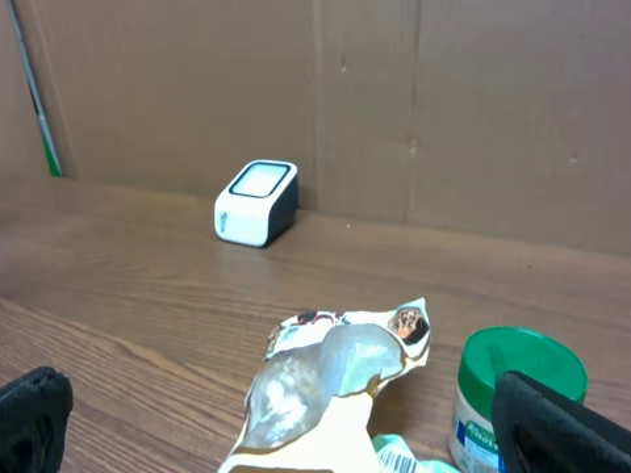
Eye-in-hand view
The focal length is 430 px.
**Between pixel (554, 179) and pixel (5, 414), what's closest to the camera? Tell me briefly.**
Pixel (5, 414), I think.

**Of pixel (580, 435) and pixel (245, 444), which is a longer way from the camera? Answer in a sentence.**
It would be pixel (245, 444).

**Depth reading at pixel (537, 65)? Tell me briefly.**
50.3 centimetres.

**Between pixel (537, 65) and pixel (580, 435), how far is it? Tell me briefly.**
About 53.2 centimetres apart.

**Say whether pixel (41, 306) is located less than 20 centimetres from the camera that shot this.**
no

